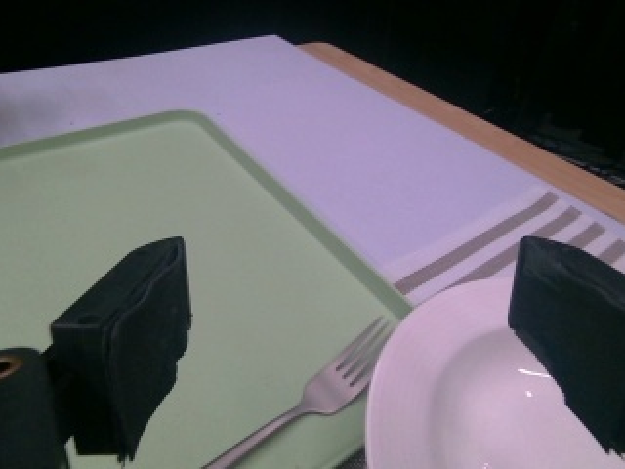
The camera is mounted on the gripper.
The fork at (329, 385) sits 9.2 in from the camera.
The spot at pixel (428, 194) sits 15.2 in from the camera.
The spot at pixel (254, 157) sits 15.2 in from the camera.
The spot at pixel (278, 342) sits 10.0 in from the camera.
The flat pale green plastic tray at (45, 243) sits 12.0 in from the camera.
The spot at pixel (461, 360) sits 9.0 in from the camera.
